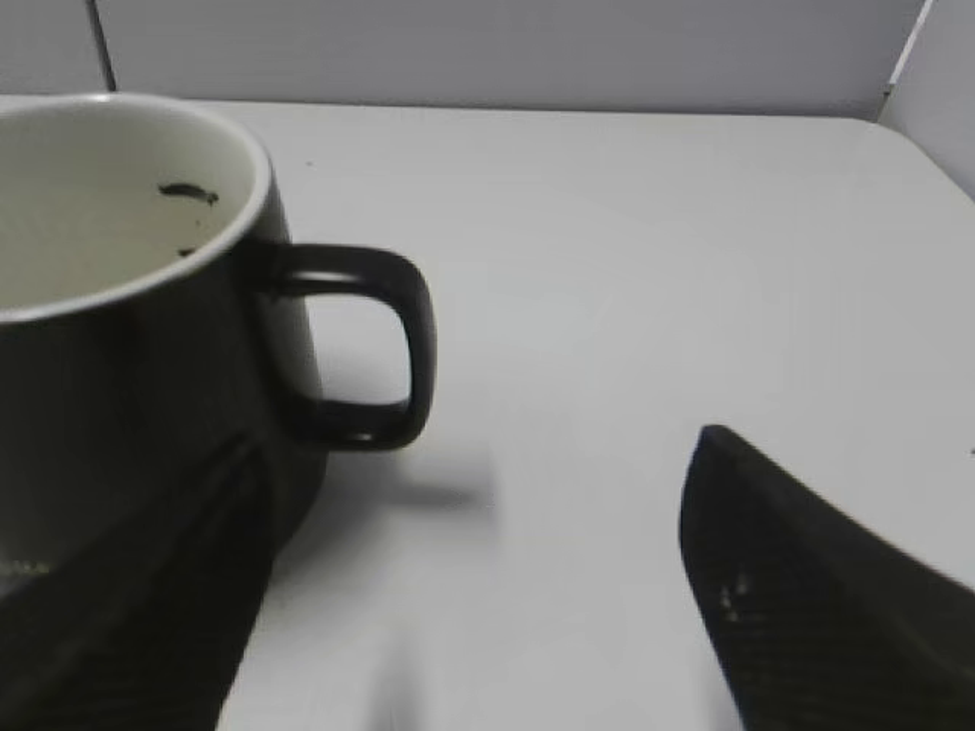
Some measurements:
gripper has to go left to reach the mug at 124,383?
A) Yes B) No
A
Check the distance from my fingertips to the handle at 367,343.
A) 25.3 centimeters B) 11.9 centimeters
B
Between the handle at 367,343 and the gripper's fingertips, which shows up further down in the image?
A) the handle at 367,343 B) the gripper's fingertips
B
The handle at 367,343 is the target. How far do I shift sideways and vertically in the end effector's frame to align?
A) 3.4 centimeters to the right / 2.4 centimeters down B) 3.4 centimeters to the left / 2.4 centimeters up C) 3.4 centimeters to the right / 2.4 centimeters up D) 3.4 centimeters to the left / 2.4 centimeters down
D
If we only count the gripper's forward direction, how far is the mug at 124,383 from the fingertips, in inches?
0.5 inches.
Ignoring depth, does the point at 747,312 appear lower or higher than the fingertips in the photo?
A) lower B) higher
B
